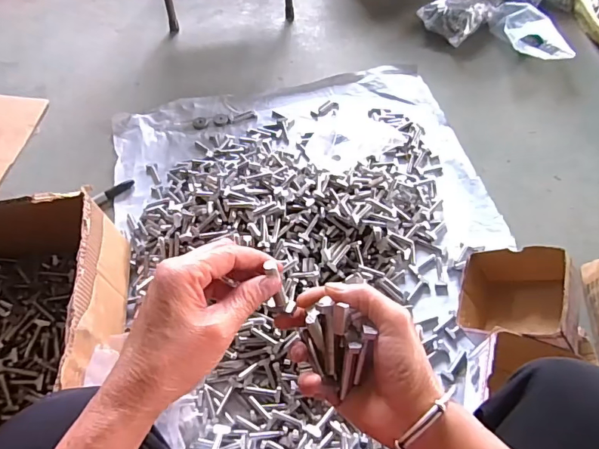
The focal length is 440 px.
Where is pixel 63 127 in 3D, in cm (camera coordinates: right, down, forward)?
(-51.3, -21.3, 97.2)

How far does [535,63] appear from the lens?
104.9cm

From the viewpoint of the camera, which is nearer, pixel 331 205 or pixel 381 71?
pixel 331 205

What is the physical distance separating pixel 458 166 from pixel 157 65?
2.423ft

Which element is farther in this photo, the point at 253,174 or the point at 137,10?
the point at 137,10

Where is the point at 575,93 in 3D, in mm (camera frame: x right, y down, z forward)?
(675, -320, 1036)

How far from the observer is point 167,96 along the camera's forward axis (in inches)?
39.39

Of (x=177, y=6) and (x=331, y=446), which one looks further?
(x=177, y=6)

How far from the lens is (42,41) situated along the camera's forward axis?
114.4 cm

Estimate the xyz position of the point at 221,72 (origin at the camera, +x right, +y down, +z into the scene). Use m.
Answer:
(-0.184, -0.365, 1.046)

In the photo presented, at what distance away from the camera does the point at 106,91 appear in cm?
101.9

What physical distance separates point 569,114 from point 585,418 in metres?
0.814

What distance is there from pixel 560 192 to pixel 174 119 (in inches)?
32.25

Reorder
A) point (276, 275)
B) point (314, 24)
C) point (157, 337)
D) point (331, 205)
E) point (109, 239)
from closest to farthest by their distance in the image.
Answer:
point (157, 337) < point (276, 275) < point (109, 239) < point (331, 205) < point (314, 24)

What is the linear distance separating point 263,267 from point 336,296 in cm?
6.0

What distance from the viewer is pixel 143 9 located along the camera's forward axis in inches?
47.31

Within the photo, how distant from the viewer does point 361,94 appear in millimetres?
1004

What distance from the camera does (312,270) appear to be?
2.416 feet

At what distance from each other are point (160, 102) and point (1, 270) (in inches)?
18.41

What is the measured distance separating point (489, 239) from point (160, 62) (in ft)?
2.781

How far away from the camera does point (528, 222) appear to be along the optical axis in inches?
32.04

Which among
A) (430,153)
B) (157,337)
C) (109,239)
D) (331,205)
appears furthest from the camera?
(430,153)

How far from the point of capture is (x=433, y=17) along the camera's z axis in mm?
1077
